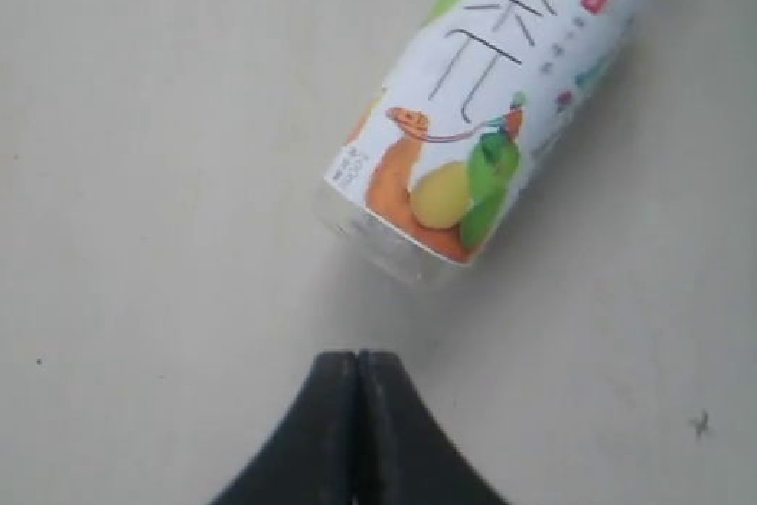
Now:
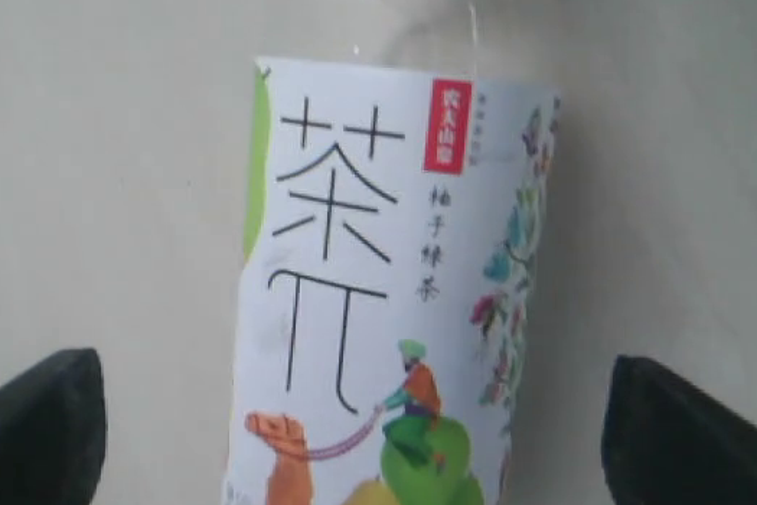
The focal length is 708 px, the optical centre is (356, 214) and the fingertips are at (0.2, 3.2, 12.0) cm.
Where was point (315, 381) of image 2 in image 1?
[450, 98]
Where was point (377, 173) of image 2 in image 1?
out of view
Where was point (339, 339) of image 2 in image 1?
[478, 79]
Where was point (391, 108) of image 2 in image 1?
out of view
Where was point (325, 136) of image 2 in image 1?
out of view
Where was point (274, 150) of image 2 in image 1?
out of view
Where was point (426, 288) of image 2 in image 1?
[545, 68]
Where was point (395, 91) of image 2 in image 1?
out of view
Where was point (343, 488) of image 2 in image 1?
[438, 162]
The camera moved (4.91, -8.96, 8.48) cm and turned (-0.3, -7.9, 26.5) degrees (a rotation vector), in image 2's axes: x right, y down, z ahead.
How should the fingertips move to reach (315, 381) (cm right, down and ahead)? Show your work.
In image 1: (450, 98)
Lens distortion: small
With the camera's turn undone = (450, 98) rotated by (0.3, 7.9, -26.5) degrees = (484, 39)
Disparity in y = 39 - 381 = -342 px
Pixels from centre = 39 - 214 = -175 px
Depth = (focal length * move down - pixels from centre * move ahead) / disparity = (708 * (-8.96) - (-175) * 8.48) / (-342) = (-6343.68 - (-1484)) / (-342) = -4859.68 / (-342) = 14.2 cm
Right of the camera = (x - centre x) * depth / focal length = (315 - 356) * 14.2 / 708 = -0.8 cm
Down from the camera = (y - centre y) * depth / focal length = (381 - 214) * 14.2 / 708 = 3.3 cm
From the fingertips = (right, down, depth) - fingertips = (-0.8, 3.3, 14.2) - (0.2, 3.2, 12.0) = (-1.0, 0.1, 2.2) cm
Between the fingers? no
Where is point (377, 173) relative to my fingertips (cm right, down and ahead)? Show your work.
In image 1: out of view, so can't triangulate
Depth by eye ~ 13.2 cm
Right of the camera = (x - centre x) * depth / focal length = (377 - 356) * 13.2 / 708 = 0.4 cm
Down from the camera = (y - centre y) * depth / focal length = (173 - 214) * 13.2 / 708 = -0.8 cm
From the fingertips = (right, down, depth) - fingertips = (0.4, -0.8, 13.2) - (0.2, 3.2, 12.0) = (0.2, -4.0, 1.2) cm
Between the fingers? no
